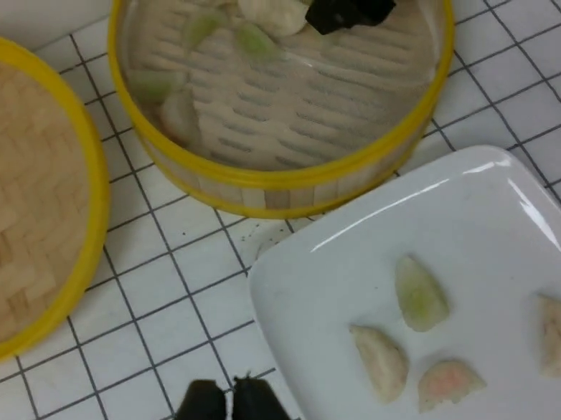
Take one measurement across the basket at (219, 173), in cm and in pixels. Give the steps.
Actual size ~ 21.7 cm
Edge pixels: (125, 109), (432, 109)
Apparent size = 432 - 125 = 307 px
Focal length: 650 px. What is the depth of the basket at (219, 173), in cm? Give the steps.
Depth = focal length * actual size / apparent size = 650 * 21.7 / 307 = 45.9 cm
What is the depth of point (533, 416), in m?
0.438
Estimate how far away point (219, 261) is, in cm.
50.6
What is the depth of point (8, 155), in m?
0.509
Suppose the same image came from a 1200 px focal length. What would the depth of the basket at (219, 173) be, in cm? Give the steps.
Depth = focal length * actual size / apparent size = 1200 * 21.7 / 307 = 84.8 cm
